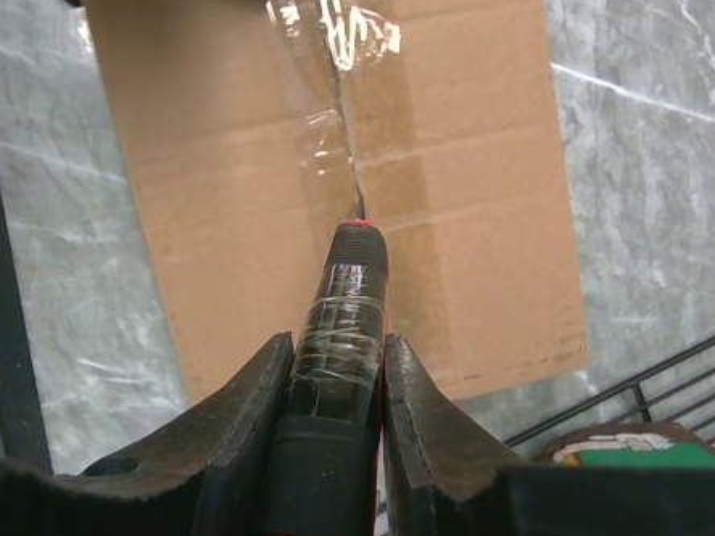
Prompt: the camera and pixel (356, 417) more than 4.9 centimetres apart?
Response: Yes

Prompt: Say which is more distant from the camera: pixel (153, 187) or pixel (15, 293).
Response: Pixel (15, 293)

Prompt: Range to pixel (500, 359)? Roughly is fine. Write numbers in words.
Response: Twenty-five centimetres

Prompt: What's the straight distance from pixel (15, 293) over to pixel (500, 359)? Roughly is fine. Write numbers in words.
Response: Twenty-five centimetres

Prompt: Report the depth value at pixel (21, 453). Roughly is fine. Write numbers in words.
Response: Thirty-four centimetres

